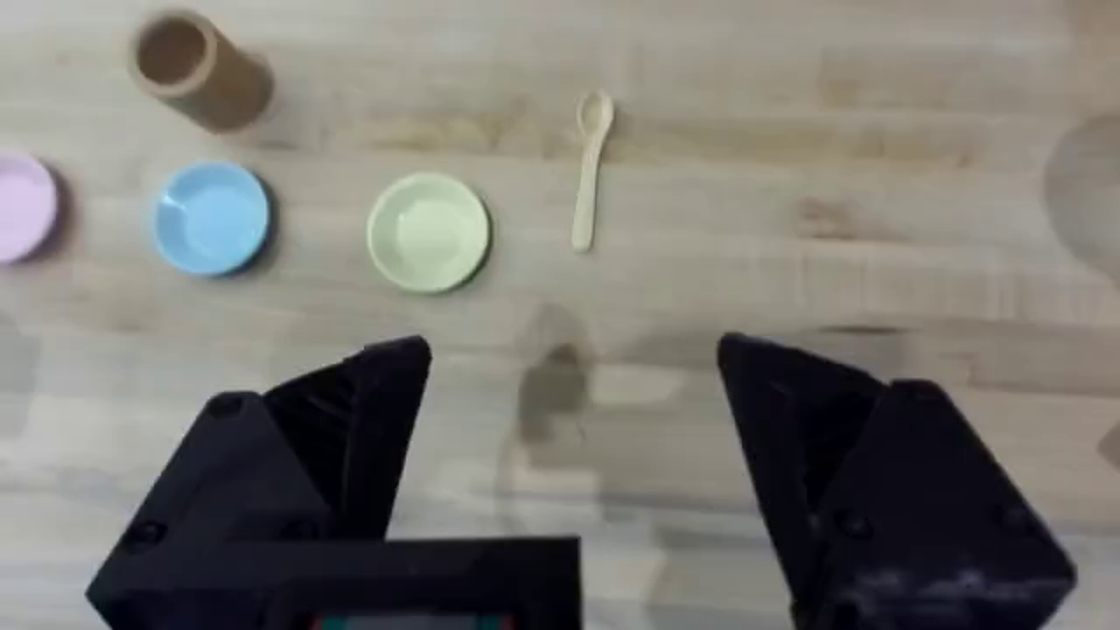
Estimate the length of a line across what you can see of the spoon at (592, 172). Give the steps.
Real span ≈ 10.6 cm
Edge pixels: (589, 248), (596, 92)
Span in pixels = √((596 − 589)² + (248 − 92)²) = 156 px
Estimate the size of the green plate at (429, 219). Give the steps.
Real span ≈ 8.0 cm
Edge pixels: (368, 233), (489, 233)
Span in pixels = 489 − 368 = 121 px
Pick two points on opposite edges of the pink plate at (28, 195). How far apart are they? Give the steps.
Real span ≈ 6.8 cm
Edge pixels: (28, 156), (28, 254)
Span in pixels = 254 − 156 = 98 px
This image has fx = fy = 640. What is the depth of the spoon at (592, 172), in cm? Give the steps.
Distance = focal length × real span / span in pixels = 640 × 10.6 / 156 = 43.5 cm
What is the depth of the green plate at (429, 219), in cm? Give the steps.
Distance = focal length × real span / span in pixels = 640 × 8.0 / 121 = 42.3 cm
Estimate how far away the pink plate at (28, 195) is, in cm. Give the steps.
Distance = focal length × real span / span in pixels = 640 × 6.8 / 98 = 44.4 cm
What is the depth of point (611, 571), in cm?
39.9
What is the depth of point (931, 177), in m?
0.416
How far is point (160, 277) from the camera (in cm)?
43.3
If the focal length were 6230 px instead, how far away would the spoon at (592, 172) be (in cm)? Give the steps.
Distance = focal length × real span / span in pixels = 6230 × 10.6 / 156 = 423.3 cm
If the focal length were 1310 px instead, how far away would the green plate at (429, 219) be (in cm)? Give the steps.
Distance = focal length × real span / span in pixels = 1310 × 8.0 / 121 = 86.6 cm
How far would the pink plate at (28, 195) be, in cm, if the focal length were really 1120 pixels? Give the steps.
Distance = focal length × real span / span in pixels = 1120 × 6.8 / 98 = 77.7 cm
